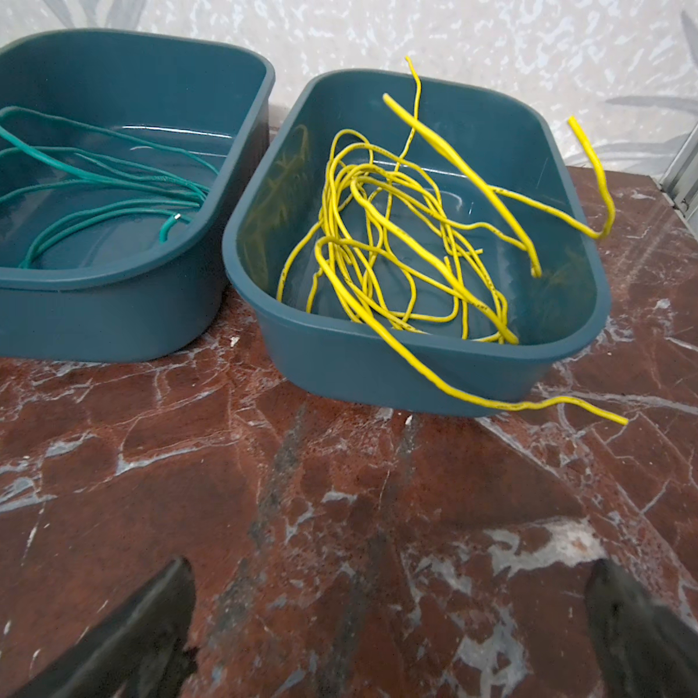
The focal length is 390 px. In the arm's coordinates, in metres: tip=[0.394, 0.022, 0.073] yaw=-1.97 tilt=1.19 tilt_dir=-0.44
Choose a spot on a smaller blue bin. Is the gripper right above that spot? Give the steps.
Smaller blue bin: at (328, 352)
Spot straight below the gripper: (364, 625)
Error right in the picture ≈ -0.020 m
Error up in the picture ≈ 0.077 m
Picture right, in the arm's axes = (cos(yaw), sin(yaw)) = (cos(-1.97), sin(-1.97)) = (-0.389, -0.921)
Picture up, in the arm's axes = (-sin(yaw), cos(yaw)) = (0.921, -0.389)
Move = error right * picture right + error up * picture up = -0.020 * (-0.389, -0.921) + 0.077 * (0.921, -0.389) = (0.079, -0.012) m
New position = tip + move = (0.394, 0.022) + (0.079, -0.012) = (0.473, 0.010) m
Distance to move = sqrt(0.079^2 + (-0.012)^2) = 0.080 m
Lined up (within 0.02 m)? 0.080 >= 0.02, so no
